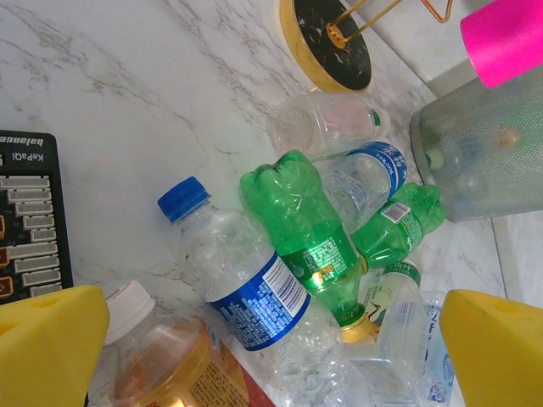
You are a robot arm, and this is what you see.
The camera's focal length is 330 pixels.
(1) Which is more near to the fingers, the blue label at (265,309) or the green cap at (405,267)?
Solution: the blue label
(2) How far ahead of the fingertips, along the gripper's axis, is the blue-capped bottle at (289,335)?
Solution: about 2.7 inches
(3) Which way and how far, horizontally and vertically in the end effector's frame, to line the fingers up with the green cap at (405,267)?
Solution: 5.5 inches to the right; 6.3 inches down
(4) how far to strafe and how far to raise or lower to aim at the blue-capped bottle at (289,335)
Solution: 0.4 inches to the right; 3.9 inches down
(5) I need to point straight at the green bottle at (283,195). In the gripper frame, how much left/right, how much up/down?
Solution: 0.2 inches to the right; 1.7 inches down
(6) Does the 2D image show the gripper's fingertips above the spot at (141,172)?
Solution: no
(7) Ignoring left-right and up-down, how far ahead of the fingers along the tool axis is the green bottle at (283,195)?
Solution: about 5.8 inches
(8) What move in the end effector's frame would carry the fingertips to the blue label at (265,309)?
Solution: 0.2 inches to the left; 3.2 inches down; 2.9 inches forward
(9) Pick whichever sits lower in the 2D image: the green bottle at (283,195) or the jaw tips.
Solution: the jaw tips
